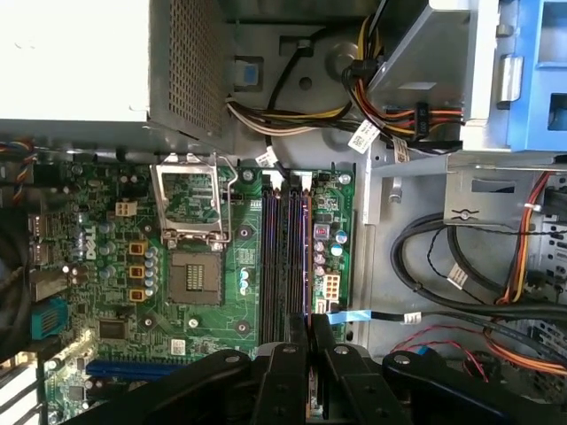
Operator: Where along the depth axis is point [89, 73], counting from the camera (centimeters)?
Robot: Close to 11.9 cm.
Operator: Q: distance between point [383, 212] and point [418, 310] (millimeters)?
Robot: ~84 mm
